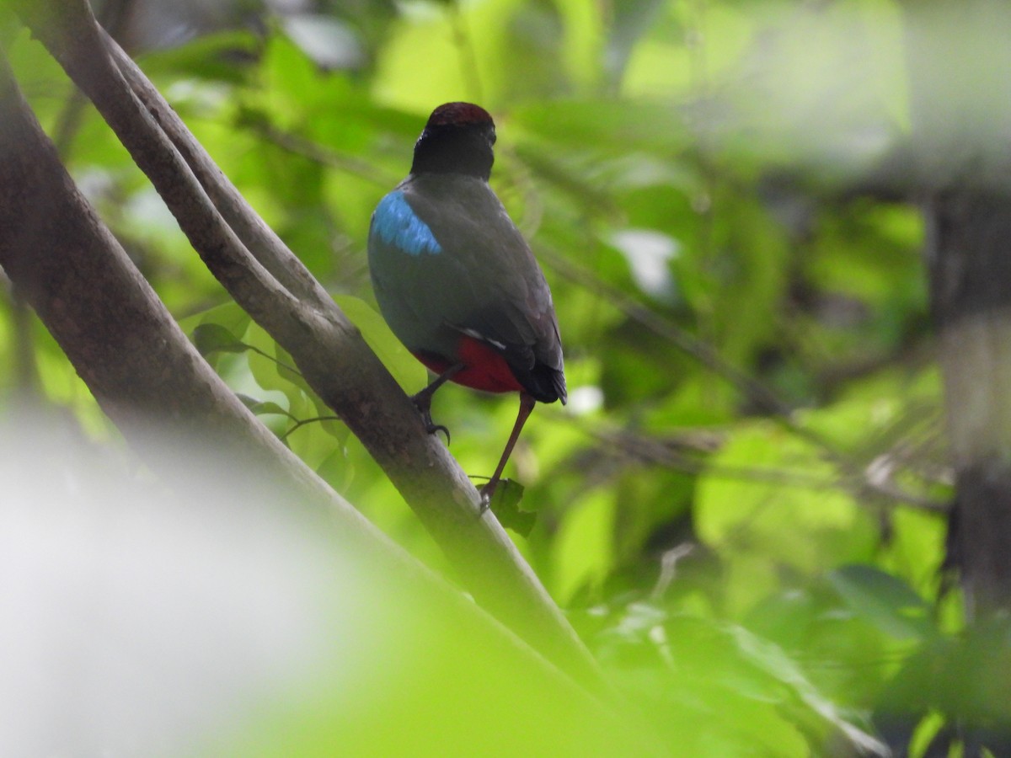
- the perched bird at (463, 274) grasp width: 5.7cm.
- greater camera distance (the perched bird at (463, 274), the green leaf at (884, 600)): The green leaf.
